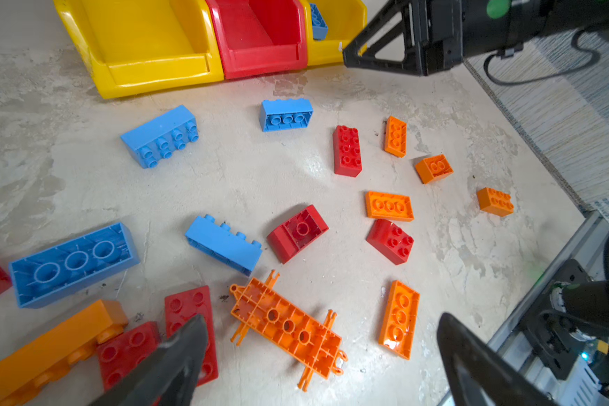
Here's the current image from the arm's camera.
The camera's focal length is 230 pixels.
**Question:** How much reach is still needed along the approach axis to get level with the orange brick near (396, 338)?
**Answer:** 8.7 centimeters

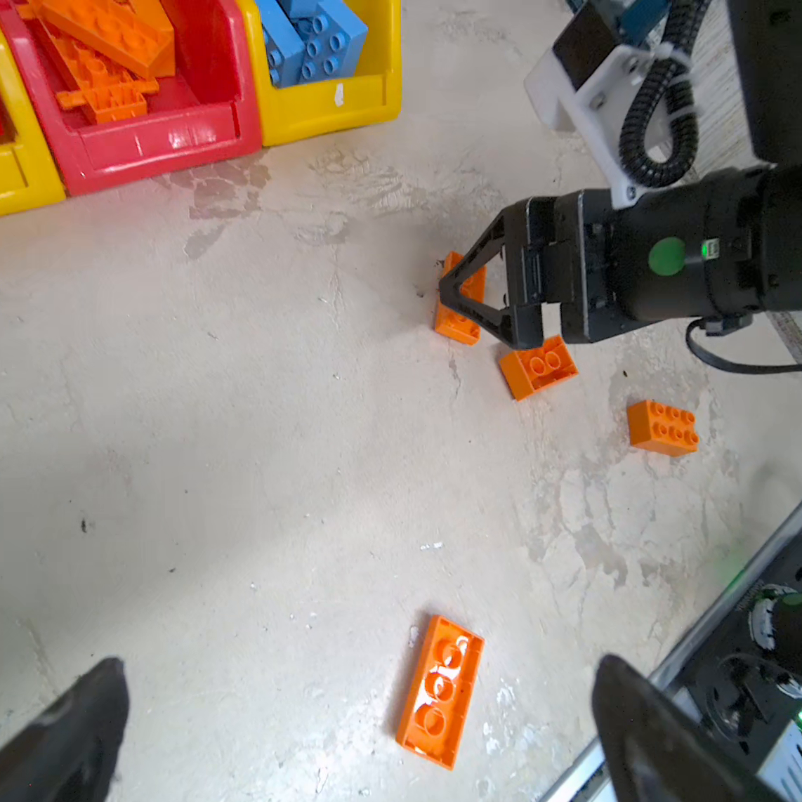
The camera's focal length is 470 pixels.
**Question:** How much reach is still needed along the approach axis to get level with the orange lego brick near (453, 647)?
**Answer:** 11.9 centimeters

